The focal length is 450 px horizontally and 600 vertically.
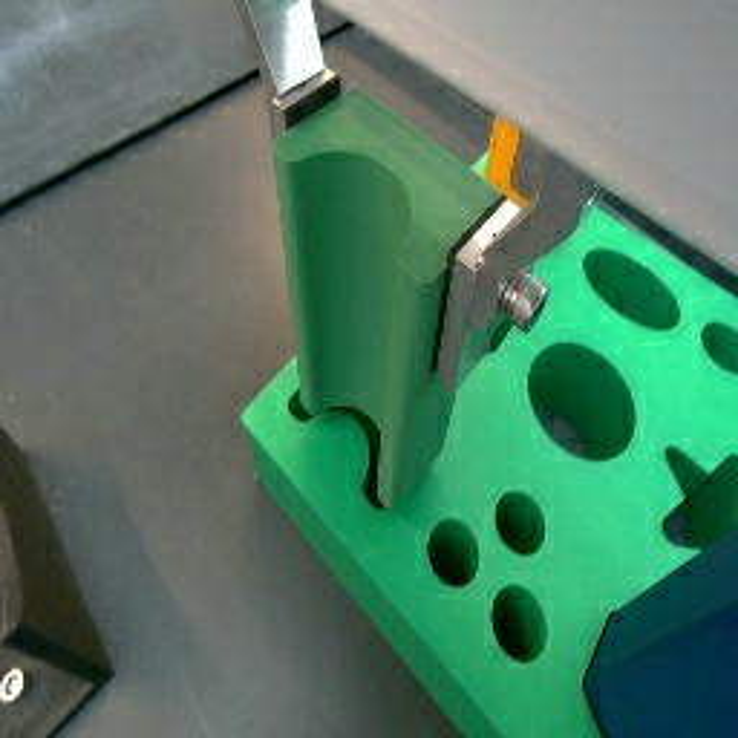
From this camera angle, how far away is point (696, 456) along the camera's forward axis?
20.9cm

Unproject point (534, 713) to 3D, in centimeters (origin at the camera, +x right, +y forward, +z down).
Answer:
(6.3, 16.2, 9.4)

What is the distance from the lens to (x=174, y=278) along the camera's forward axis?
319 millimetres

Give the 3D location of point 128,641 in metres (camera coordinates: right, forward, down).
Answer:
(-0.112, 0.215, 0.099)

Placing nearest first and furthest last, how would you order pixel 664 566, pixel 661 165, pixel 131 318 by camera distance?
1. pixel 661 165
2. pixel 664 566
3. pixel 131 318

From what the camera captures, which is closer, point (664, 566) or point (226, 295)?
point (664, 566)

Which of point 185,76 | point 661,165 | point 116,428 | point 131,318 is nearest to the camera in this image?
point 661,165

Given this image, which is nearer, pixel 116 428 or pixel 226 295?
pixel 116 428

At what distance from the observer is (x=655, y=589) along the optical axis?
0.489 feet

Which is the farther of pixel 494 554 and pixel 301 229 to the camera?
pixel 494 554

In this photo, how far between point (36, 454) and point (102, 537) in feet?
0.205

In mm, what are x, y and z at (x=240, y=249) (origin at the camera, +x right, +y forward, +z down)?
(-89, 333, -67)

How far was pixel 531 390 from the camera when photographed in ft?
0.849

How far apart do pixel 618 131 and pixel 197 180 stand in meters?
0.360

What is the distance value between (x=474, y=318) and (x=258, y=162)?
312mm

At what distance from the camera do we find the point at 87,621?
21.2 cm

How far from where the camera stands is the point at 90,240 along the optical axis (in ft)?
1.096

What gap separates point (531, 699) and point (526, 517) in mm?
60

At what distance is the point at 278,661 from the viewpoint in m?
0.212

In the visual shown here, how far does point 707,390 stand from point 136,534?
301 millimetres

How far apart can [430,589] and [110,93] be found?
38.9 centimetres

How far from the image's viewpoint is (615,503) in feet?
0.650

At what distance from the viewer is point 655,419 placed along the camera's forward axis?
0.714 ft
